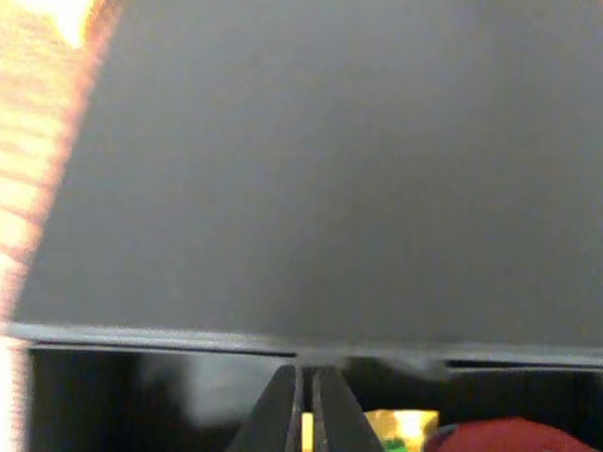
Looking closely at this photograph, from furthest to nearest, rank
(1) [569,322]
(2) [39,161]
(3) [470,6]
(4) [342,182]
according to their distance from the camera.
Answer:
1. (2) [39,161]
2. (3) [470,6]
3. (4) [342,182]
4. (1) [569,322]

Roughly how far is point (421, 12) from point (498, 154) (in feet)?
0.24

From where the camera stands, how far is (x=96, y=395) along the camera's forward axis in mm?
171

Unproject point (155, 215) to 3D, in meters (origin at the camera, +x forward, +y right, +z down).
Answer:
(0.136, -0.042, -0.003)

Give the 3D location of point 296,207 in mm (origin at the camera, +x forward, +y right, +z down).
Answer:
(136, -1, -5)

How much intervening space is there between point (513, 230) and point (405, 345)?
1.83 inches

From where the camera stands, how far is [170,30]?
0.17 m

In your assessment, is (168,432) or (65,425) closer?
(65,425)

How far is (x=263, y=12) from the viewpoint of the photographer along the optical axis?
181 millimetres

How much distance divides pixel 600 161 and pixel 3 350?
0.25 metres

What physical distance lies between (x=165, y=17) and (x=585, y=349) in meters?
0.18

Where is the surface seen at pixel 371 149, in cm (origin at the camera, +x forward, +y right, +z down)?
(14.7, 2.2, -2.4)

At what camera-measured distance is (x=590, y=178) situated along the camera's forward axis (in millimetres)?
139

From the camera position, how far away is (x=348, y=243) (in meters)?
0.13

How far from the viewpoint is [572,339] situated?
0.12 meters

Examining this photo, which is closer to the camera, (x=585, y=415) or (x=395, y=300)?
(x=395, y=300)

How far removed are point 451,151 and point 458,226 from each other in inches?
1.06

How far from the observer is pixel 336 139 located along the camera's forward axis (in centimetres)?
14.9

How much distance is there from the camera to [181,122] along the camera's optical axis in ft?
0.50

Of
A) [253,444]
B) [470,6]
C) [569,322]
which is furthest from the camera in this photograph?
[470,6]

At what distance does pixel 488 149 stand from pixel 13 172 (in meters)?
0.20

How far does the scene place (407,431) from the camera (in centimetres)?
17.6

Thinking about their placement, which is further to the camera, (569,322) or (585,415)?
(585,415)
